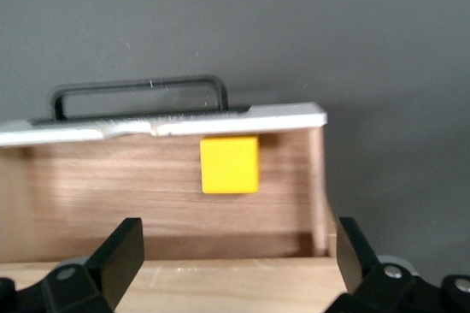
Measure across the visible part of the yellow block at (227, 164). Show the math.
Actual size ≈ 5.0 cm
Opposite edges: (201, 164), (258, 164)
Apparent size = 258 - 201 = 57 px
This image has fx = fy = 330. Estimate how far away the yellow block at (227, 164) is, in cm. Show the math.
Distance from the camera = focal length × actual size / apparent size = 330 × 5.0 / 57 = 28.9 cm
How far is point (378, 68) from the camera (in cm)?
43.2
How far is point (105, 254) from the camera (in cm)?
11.8
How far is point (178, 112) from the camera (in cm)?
44.9
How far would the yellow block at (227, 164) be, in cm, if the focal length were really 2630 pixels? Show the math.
Distance from the camera = focal length × actual size / apparent size = 2630 × 5.0 / 57 = 230.7 cm
